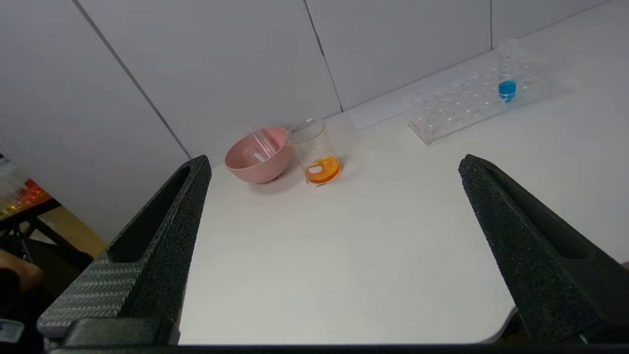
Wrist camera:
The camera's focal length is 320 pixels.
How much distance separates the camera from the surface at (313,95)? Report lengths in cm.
About 77.2 cm
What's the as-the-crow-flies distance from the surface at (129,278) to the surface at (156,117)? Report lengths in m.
About 0.757 m
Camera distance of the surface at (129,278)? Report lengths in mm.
About 70 mm
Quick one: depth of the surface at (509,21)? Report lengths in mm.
About 739 mm
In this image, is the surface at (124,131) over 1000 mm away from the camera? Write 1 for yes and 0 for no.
0
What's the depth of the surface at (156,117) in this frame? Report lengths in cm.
About 73.7 cm
